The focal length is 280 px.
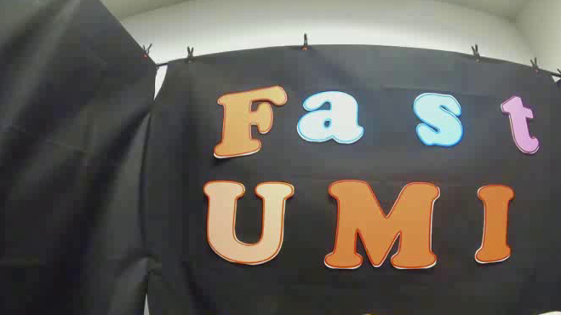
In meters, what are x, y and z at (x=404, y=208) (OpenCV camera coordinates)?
(0.388, 0.174, 0.773)

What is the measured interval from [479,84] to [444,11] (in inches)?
28.92

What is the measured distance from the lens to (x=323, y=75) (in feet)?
3.525

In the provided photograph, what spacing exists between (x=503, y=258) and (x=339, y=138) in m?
0.758

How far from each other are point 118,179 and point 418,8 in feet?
5.972

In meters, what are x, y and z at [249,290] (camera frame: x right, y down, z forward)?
(-0.108, 0.490, 0.787)

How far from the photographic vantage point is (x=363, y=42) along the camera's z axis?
1.195 m

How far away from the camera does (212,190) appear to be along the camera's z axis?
0.952 metres

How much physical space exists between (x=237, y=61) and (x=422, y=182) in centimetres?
99.7

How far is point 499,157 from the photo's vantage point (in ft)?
2.472

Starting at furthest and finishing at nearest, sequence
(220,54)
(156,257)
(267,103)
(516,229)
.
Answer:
(220,54)
(267,103)
(156,257)
(516,229)

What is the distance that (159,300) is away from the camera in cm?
79.1

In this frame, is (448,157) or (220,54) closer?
(448,157)

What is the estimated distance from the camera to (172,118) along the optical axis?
113.2 centimetres

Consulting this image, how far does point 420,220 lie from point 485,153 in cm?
38.7

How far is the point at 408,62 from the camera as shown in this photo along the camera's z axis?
40.01 inches

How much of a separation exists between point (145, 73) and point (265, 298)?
1.231 meters

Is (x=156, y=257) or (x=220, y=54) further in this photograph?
(x=220, y=54)

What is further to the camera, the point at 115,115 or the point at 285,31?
the point at 285,31

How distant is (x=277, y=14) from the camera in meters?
1.415

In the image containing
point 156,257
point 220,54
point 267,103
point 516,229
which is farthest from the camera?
point 220,54

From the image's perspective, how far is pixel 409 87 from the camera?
959mm

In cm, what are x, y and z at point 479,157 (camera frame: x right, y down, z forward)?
(70.0, -2.1, 77.7)
